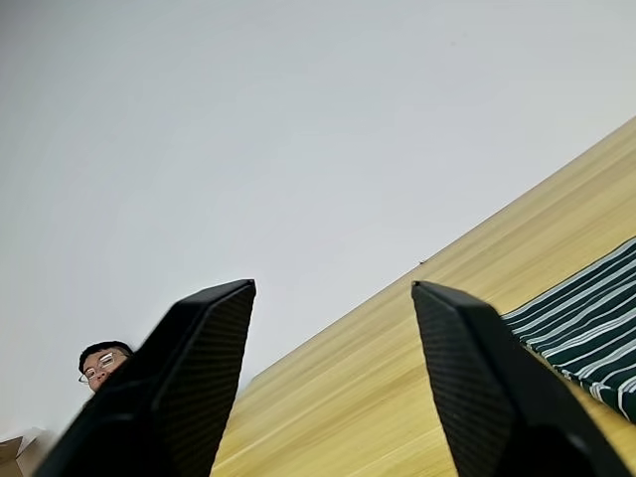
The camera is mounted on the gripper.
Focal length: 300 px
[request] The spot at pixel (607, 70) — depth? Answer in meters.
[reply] 0.618 m
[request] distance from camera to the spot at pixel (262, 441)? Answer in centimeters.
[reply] 48.1 cm
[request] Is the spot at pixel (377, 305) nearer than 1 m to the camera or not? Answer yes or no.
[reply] yes
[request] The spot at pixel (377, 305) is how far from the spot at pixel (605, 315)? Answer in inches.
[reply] 18.0 in
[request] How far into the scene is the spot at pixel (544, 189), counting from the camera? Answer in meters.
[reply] 0.644 m
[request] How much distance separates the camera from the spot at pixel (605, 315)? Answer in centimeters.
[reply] 26.6 cm
